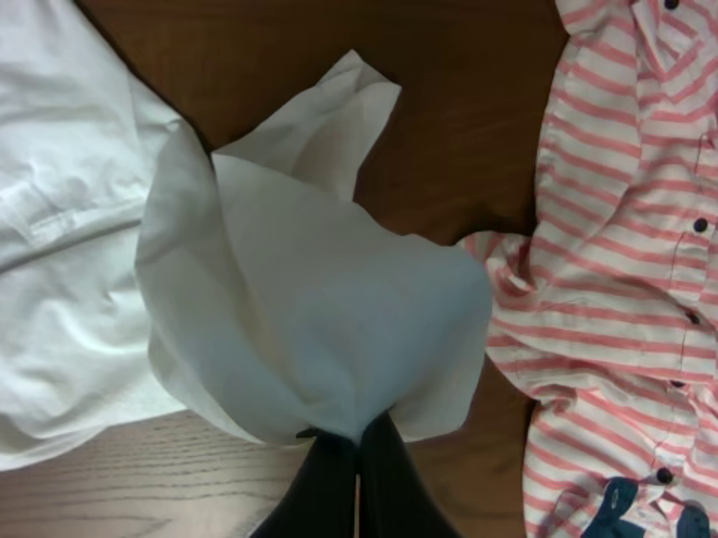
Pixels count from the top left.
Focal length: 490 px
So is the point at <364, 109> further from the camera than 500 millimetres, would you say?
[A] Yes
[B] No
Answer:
B
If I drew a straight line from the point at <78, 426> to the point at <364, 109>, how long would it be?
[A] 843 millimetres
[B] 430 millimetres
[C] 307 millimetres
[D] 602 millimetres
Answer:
C
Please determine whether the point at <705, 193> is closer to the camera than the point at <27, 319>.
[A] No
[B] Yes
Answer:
A
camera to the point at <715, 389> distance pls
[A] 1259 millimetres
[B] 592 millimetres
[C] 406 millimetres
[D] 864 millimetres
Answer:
C
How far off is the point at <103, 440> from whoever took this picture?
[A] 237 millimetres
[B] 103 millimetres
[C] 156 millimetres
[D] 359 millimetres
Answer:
D
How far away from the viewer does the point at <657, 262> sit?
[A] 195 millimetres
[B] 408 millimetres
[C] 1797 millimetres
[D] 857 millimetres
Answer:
B
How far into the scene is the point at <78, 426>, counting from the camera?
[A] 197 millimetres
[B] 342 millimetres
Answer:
B
